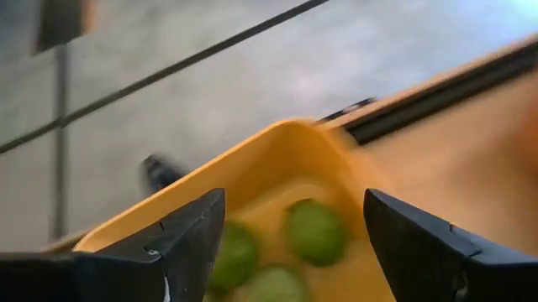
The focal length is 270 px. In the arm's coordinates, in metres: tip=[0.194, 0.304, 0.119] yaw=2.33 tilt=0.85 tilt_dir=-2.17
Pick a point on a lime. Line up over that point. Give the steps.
Lime: at (314, 230)
Where the gripper would land: (317, 241)
Offset right in the image ~ -0.001 m
Offset up in the image ~ 0.008 m
Image right, in the arm's axes = (cos(yaw), sin(yaw)) = (cos(2.33), sin(2.33)) = (-0.688, 0.725)
Image up, in the arm's axes = (-sin(yaw), cos(yaw)) = (-0.725, -0.688)
Move = offset right * image right + offset up * image up = -0.001 * (-0.688, 0.725) + 0.008 * (-0.725, -0.688) = (-0.005, -0.006) m
New position = tip + move = (0.194, 0.304) + (-0.005, -0.006) = (0.189, 0.298) m
Length of the move = sqrt((-0.005)**2 + (-0.006)**2) = 0.008 m
Lined up already (within 0.02 m)? 0.008 < 0.02, so yes
